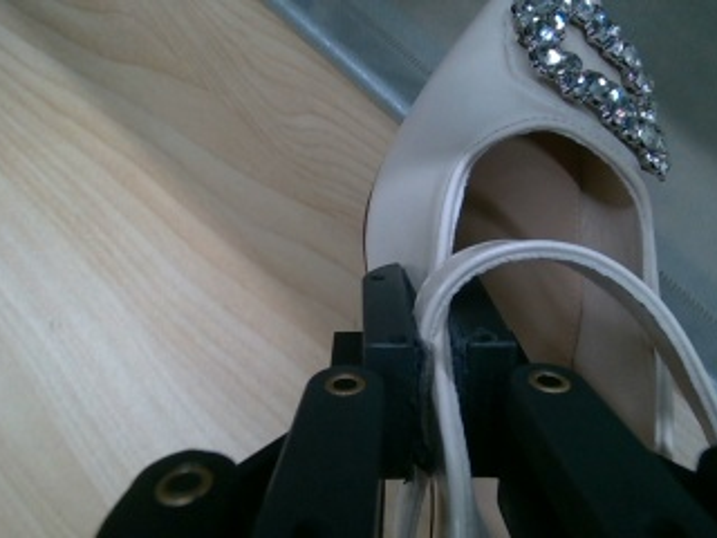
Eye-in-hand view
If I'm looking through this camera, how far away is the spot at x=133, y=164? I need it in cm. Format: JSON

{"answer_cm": 20}

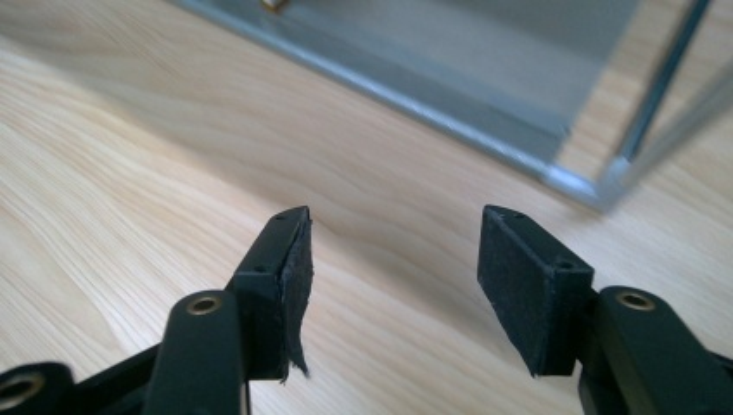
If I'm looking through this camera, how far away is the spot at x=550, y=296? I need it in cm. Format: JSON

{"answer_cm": 7}

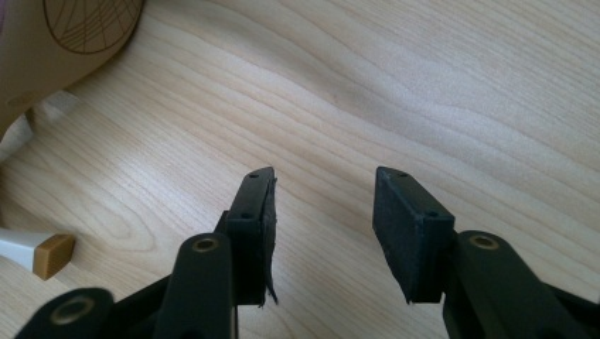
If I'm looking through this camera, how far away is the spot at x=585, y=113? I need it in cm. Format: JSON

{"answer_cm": 13}

